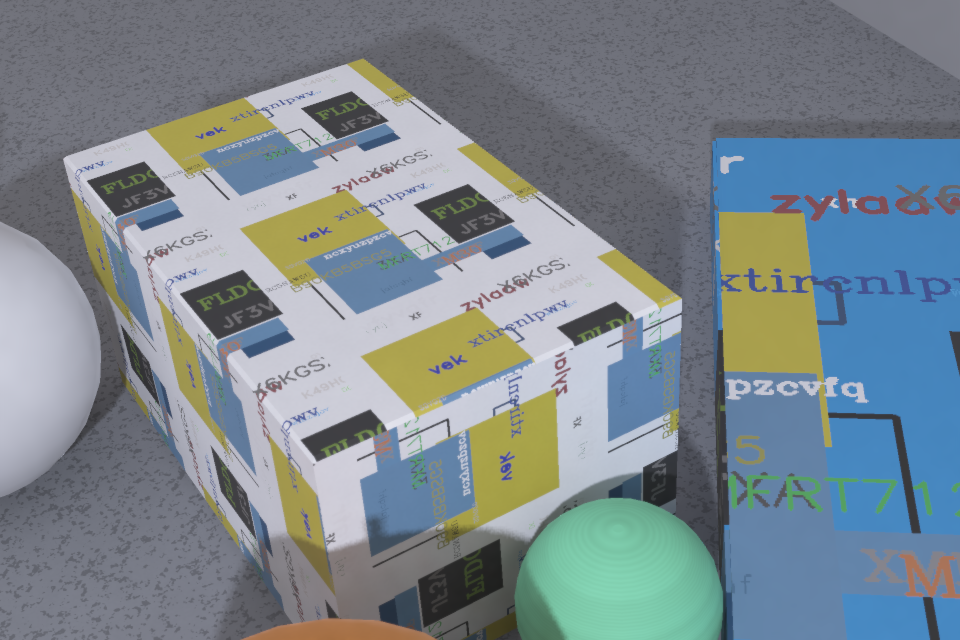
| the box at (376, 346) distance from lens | 27.1 cm |
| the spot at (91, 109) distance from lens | 49.7 cm |
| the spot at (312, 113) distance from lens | 34.4 cm |
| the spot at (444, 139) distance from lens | 33.1 cm |
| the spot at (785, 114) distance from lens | 46.7 cm |
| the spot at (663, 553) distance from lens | 26.6 cm |
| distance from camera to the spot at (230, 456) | 29.9 cm |
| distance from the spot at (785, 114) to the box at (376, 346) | 23.9 cm |
